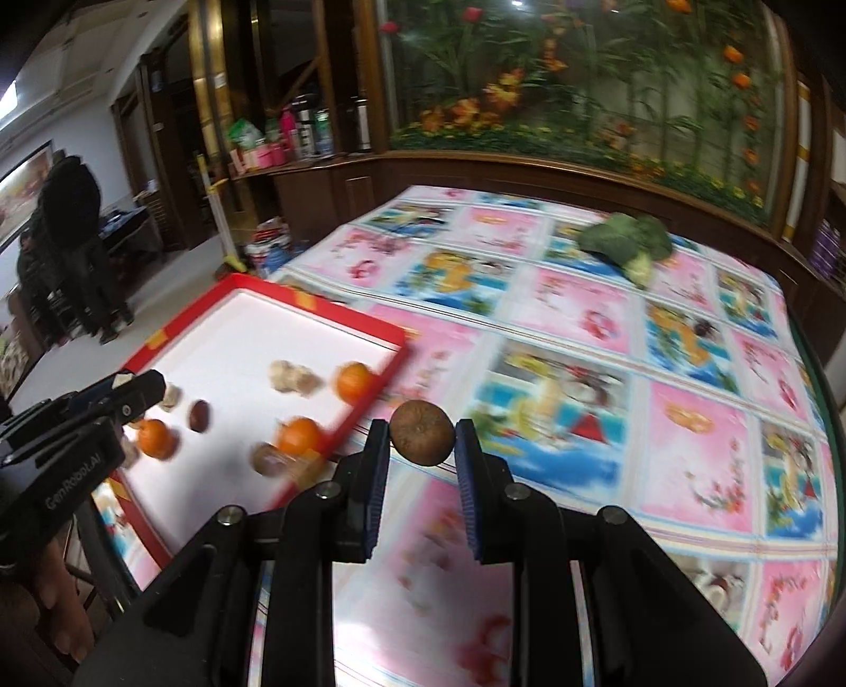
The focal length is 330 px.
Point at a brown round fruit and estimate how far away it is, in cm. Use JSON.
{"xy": [421, 428], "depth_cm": 11.4}
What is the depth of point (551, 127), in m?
0.97
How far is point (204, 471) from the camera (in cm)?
19.5
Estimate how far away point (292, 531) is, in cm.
6.1
